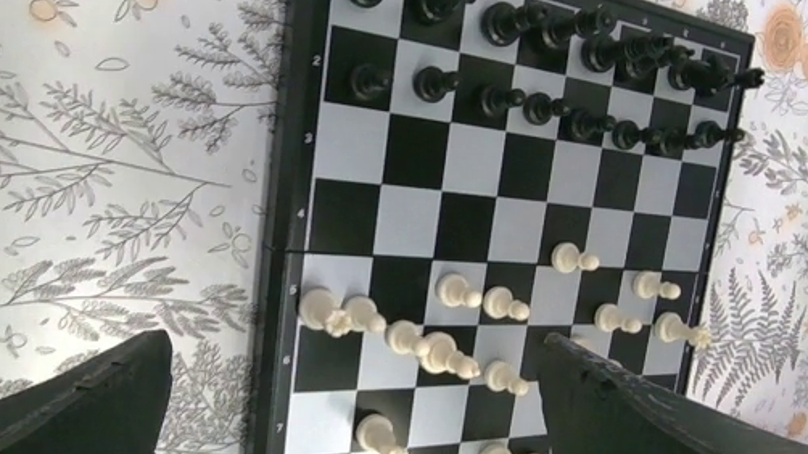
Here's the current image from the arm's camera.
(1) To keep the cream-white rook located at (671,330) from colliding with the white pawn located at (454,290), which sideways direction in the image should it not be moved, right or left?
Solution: left
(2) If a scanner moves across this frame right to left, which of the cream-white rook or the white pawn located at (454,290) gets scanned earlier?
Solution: the cream-white rook
